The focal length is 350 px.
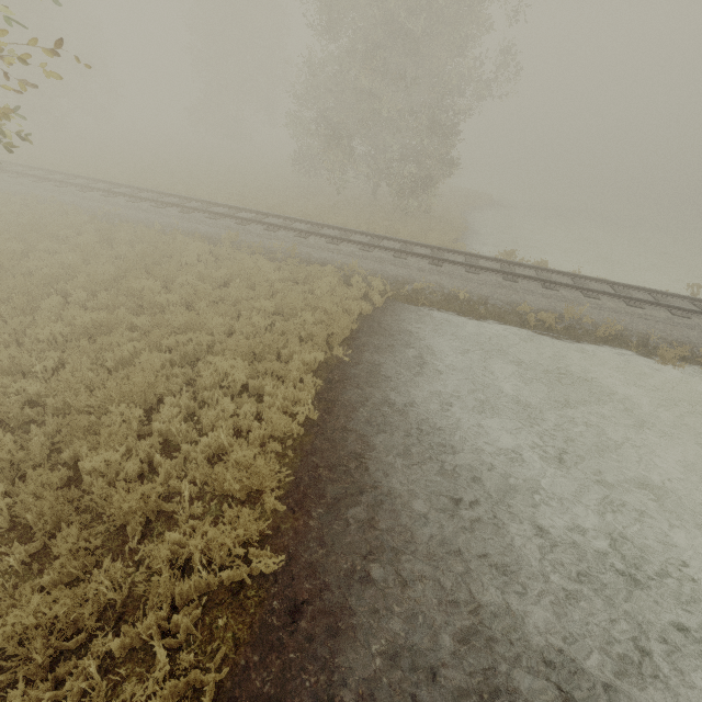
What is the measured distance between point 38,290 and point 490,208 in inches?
1264

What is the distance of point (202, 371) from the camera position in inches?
285

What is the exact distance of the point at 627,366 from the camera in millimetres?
10727

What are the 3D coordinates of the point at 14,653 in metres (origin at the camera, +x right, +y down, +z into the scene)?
(-3.21, 2.88, 3.35)

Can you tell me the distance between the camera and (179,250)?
12.2 m

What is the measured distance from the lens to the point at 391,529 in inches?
205

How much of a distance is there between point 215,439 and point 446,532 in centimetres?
393

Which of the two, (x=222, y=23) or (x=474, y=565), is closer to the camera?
(x=474, y=565)

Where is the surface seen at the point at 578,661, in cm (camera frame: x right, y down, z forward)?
(272, 372, 420)

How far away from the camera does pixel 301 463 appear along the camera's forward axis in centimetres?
595

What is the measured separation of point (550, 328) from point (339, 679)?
10980mm

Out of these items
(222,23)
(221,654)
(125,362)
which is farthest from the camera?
(222,23)

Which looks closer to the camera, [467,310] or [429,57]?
[467,310]

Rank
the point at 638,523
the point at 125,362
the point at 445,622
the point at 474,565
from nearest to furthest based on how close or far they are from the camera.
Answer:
the point at 445,622
the point at 474,565
the point at 638,523
the point at 125,362

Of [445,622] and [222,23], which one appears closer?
[445,622]

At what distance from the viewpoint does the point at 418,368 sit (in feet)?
29.2

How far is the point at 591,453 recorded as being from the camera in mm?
7285

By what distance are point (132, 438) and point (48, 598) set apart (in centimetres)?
231

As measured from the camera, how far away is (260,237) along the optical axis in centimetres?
1436

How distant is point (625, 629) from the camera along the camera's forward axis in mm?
4578

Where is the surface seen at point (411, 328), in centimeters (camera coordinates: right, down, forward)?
(184, -68, 1059)
